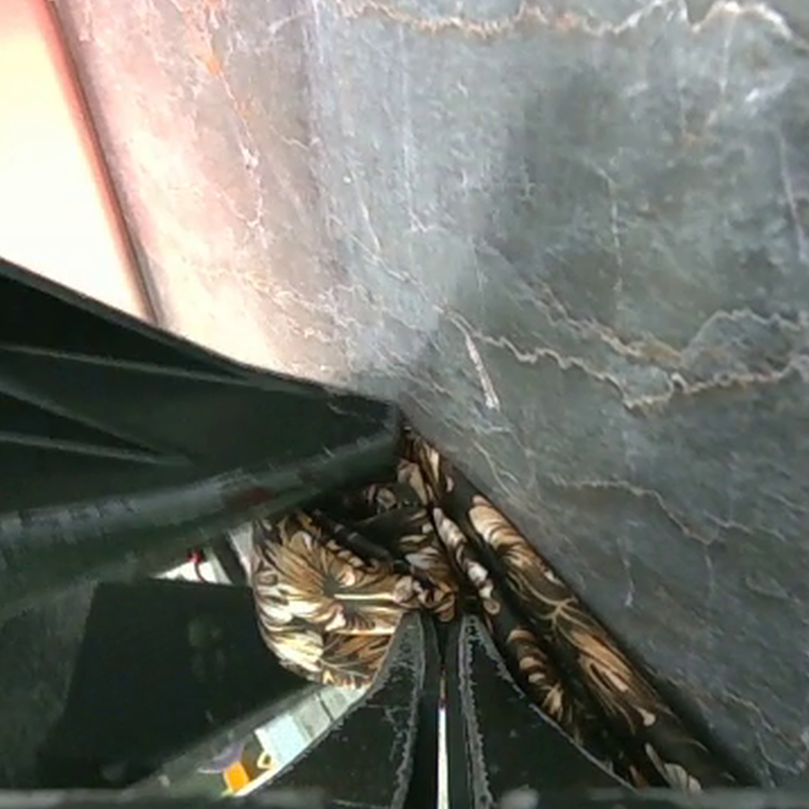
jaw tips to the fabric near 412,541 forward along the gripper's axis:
0.9 cm.
